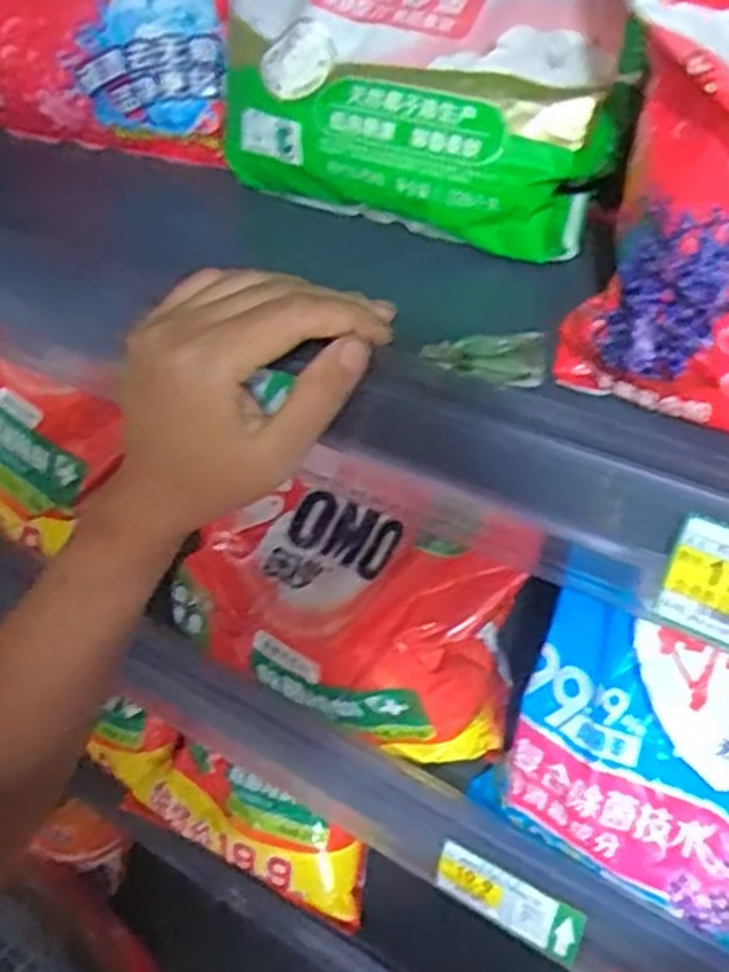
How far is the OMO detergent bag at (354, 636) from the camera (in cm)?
60.3
